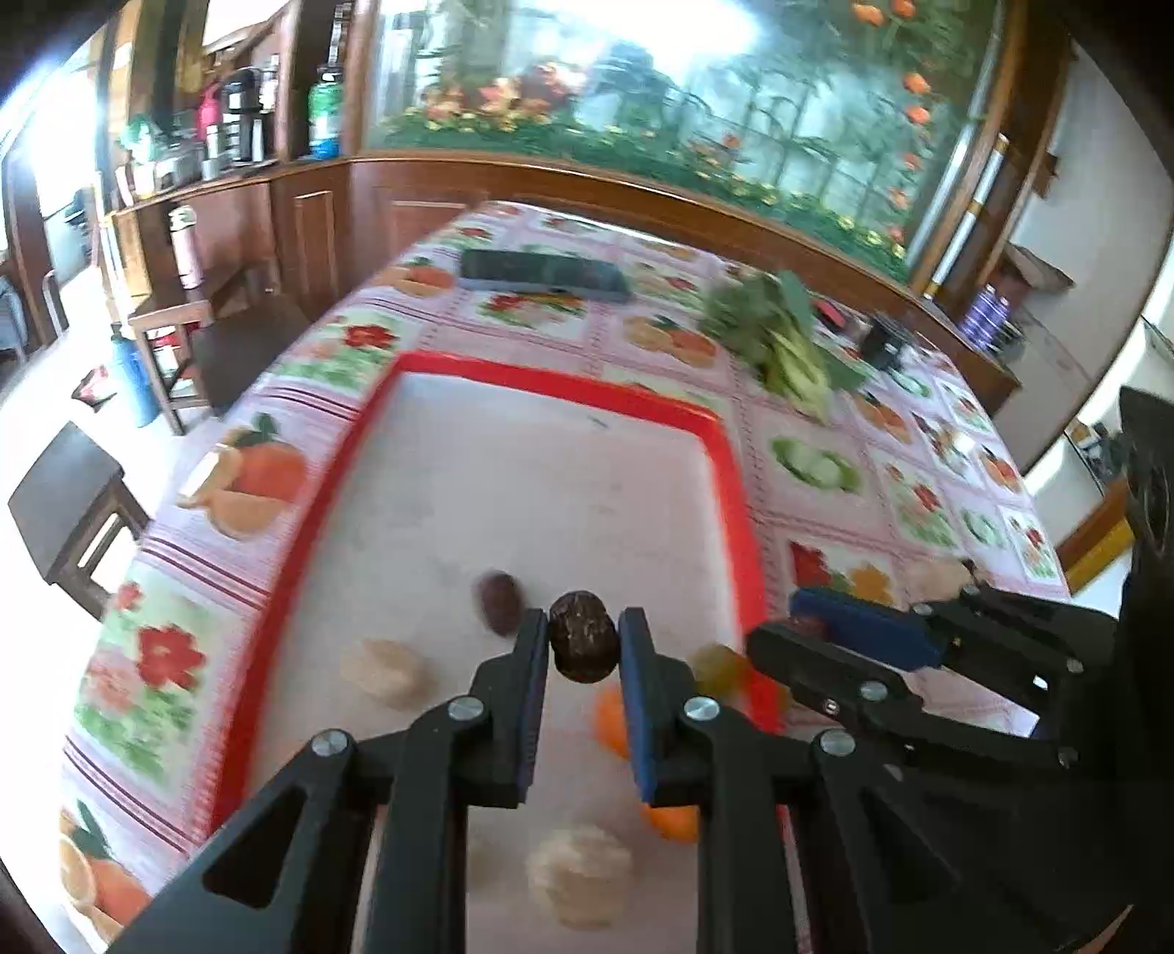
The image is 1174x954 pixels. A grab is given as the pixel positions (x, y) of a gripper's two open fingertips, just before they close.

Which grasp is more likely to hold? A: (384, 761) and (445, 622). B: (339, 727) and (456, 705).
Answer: A

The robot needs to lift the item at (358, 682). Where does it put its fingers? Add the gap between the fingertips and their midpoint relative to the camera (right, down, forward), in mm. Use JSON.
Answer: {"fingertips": [[368, 727], [417, 633]], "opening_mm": 44, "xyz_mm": [-73, 68, 155]}

